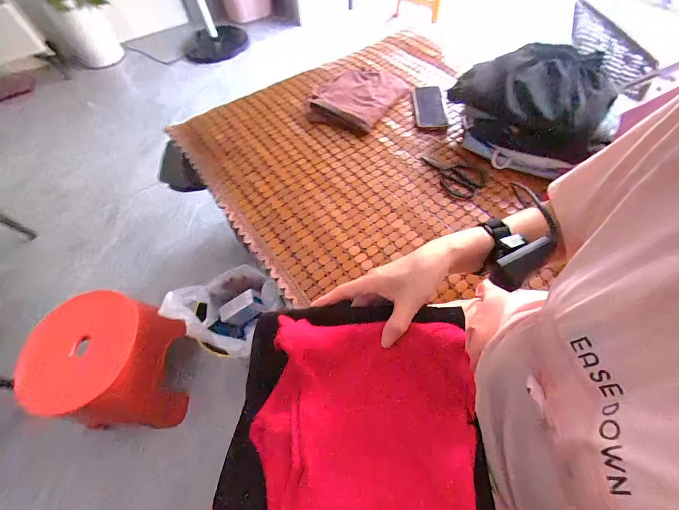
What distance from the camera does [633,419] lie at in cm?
19.4

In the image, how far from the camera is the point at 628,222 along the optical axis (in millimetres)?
226

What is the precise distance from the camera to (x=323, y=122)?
2.470 ft

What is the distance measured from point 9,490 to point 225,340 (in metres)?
0.628

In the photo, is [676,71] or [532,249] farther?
[676,71]

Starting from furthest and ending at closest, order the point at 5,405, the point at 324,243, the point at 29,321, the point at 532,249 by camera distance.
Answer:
the point at 29,321 > the point at 5,405 > the point at 324,243 > the point at 532,249

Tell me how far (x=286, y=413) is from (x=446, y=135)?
0.698 meters

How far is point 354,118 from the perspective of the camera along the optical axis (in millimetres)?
745

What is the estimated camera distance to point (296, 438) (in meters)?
0.301

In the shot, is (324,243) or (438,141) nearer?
(324,243)

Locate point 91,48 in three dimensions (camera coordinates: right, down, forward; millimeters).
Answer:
(-1414, -1174, 1726)

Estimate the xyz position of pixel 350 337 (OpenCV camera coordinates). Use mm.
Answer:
(12, 88, 325)

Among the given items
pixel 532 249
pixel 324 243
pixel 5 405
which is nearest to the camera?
pixel 532 249

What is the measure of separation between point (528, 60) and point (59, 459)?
4.747 ft

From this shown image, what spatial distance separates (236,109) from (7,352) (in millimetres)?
1109

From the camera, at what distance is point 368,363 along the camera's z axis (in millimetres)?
321

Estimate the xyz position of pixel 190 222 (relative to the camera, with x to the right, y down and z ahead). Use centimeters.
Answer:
(-58.3, -12.9, 118.8)

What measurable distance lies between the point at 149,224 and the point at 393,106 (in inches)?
38.88

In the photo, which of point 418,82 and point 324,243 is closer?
point 324,243

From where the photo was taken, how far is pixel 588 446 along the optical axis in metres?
0.212

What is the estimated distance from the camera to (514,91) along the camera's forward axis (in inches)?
24.95

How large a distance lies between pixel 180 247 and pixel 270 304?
738mm

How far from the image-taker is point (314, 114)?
77.1 centimetres
